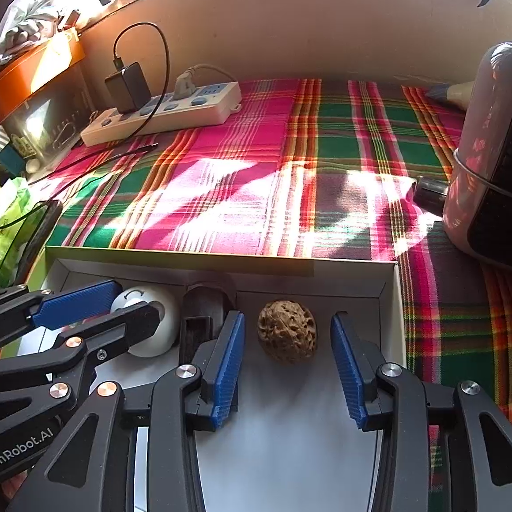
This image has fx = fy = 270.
When the walnut @ 286,331 and the white box @ 217,273 are compared by distance to the camera, the closer is the walnut.
From the image, the width of the walnut @ 286,331 is estimated at 0.026 meters.
The 3D distance between the walnut @ 286,331 and the white box @ 217,273 comes to 0.049 meters.
